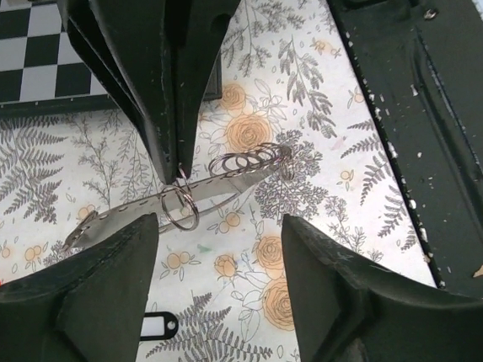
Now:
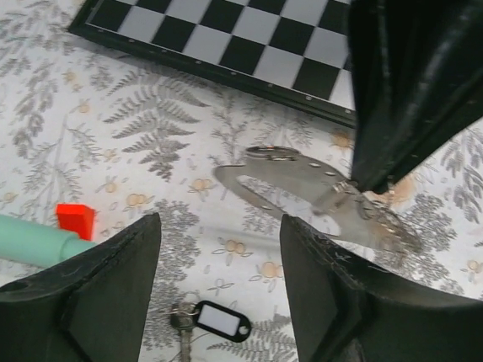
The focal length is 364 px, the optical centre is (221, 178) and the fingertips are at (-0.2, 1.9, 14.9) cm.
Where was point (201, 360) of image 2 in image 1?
out of view
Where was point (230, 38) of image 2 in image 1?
[57, 68]
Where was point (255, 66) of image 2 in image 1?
[90, 84]
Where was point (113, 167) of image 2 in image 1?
[0, 232]
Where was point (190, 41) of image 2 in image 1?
[23, 87]
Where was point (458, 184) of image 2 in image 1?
[309, 110]
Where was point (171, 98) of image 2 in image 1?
[30, 146]
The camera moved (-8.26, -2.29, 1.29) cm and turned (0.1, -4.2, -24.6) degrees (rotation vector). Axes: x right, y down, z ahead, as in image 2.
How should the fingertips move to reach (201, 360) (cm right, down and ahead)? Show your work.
Same point in image 1: out of view, so can't triangulate
Depth by eye ≈ 27.9 cm
Right of the camera ≈ -1.6 cm
Down from the camera ≈ 14.1 cm
From the fingertips = (right, down, depth) − fingertips = (-1.6, 14.1, 27.9) − (-0.2, 1.9, 14.9) = (-1.4, 12.2, 13.0) cm
Between the fingers? no
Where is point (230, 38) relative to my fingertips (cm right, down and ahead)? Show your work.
Same point in image 1: (57, 68)
Lens distortion: small
Corrected for the turn = (57, 68) rotated by (-0.1, 4.2, 24.6) degrees = (146, 20)
Disparity in x = 146 − 230 = -84 px
Pixels from centre = 146 − 221 = -75 px
Depth = (focal length × move right − pixels from centre × move ahead) / disparity = (364 × (-8.26) − (-75) × 1.29) / (-84) = (-3006.64 − (-96.75)) / (-84) = -2909.89 / (-84) = 34.6 cm
Right of the camera ≈ 0.8 cm
Down from the camera ≈ -13.5 cm
From the fingertips = (right, down, depth) − fingertips = (0.8, -13.5, 34.6) − (-0.2, 1.9, 14.9) = (1.0, -15.4, 19.7) cm
Between the fingers? no
